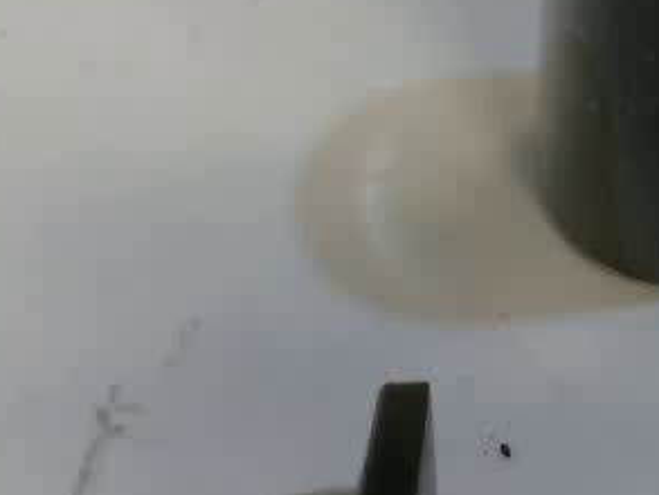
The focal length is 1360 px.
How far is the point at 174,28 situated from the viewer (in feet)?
1.110

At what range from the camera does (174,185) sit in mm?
311

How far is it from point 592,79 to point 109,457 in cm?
11.9

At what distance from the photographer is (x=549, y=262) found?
0.945 ft

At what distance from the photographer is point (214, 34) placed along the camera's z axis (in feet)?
1.101

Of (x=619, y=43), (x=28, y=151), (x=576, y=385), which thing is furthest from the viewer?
(x=28, y=151)

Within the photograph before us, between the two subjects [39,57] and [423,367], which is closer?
[423,367]

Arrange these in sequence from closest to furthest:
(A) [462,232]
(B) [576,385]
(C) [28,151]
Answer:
(B) [576,385], (A) [462,232], (C) [28,151]

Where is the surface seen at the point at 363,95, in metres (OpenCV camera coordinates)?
(0.008, -0.036, 0.320)

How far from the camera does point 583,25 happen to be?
236mm

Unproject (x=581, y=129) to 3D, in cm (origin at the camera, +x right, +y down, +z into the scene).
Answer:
(4.8, -2.3, 25.8)

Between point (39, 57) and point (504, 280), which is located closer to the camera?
point (504, 280)

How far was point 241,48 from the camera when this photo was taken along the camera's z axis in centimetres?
33.2

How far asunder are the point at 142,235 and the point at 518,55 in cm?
9.7

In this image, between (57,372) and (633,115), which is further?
(57,372)

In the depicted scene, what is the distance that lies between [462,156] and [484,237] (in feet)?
0.075

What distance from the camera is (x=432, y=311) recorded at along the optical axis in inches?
11.21

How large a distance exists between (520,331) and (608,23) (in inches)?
2.99

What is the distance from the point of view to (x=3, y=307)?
0.298 metres

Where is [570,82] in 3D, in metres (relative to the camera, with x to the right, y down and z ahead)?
(0.045, -0.031, 0.252)

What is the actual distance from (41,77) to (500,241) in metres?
0.120

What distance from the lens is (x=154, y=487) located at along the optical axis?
0.887 ft

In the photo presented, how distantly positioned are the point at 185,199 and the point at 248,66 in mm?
41
